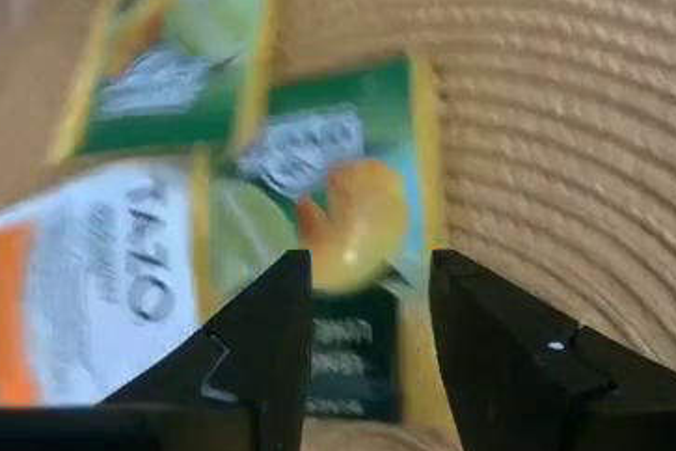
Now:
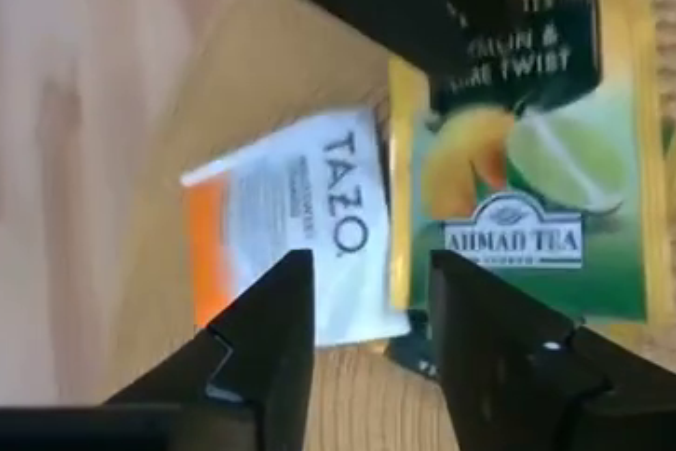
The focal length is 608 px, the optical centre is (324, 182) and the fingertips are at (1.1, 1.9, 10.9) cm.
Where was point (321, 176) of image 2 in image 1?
[124, 228]
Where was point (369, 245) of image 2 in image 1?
[173, 315]
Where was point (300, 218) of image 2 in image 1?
[97, 275]
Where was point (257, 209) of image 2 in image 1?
[60, 260]
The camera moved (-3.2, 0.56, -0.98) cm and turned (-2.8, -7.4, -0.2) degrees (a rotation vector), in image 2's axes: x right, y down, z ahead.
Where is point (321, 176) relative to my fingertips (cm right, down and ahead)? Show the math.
Same point in image 1: (124, 228)
Lens distortion: small
Without the rotation = (124, 228) rotated by (2.8, 7.4, 0.2) degrees = (208, 197)
Shift in x = 208 - 321 = -113 px
Pixels from centre = 208 - 324 = -116 px
Depth = (focal length × move right - pixels from centre × move ahead) / shift = (608 × (-3.2) - (-116) × (-0.98)) / (-113) = (-1945.6 - 113.68) / (-113) = -2059.28 / (-113) = 18.2 cm
Right of the camera = (x - centre x) × depth / focal length = (321 - 324) × 18.2 / 608 = -0.1 cm
Down from the camera = (y - centre y) × depth / focal length = (176 - 182) × 18.2 / 608 = -0.2 cm
Offset = (right, down, depth) - fingertips = (-0.1, -0.2, 18.2) - (1.1, 1.9, 10.9) = (-1.2, -2.1, 7.3) cm
Is that point where the fingertips would close? no
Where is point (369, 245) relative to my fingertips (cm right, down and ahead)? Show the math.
Same point in image 1: (173, 315)
Lens distortion: small
Without the rotation = (173, 315) rotated by (2.8, 7.4, 0.2) degrees = (255, 281)
Shift in x = 255 - 369 = -114 px
Pixels from centre = 255 - 324 = -69 px
Depth = (focal length × move right - pixels from centre × move ahead) / shift = (608 × (-3.2) - (-69) × (-0.98)) / (-114) = (-1945.6 - 67.62) / (-114) = -2013.22 / (-114) = 17.7 cm
Right of the camera = (x - centre x) × depth / focal length = (369 - 324) × 17.7 / 608 = 1.3 cm
Down from the camera = (y - centre y) × depth / focal length = (245 - 182) × 17.7 / 608 = 1.8 cm
Offset = (right, down, depth) - fingertips = (1.3, 1.8, 17.7) - (1.1, 1.9, 10.9) = (0.2, -0.1, 6.8) cm
Is that point where the fingertips would close? no
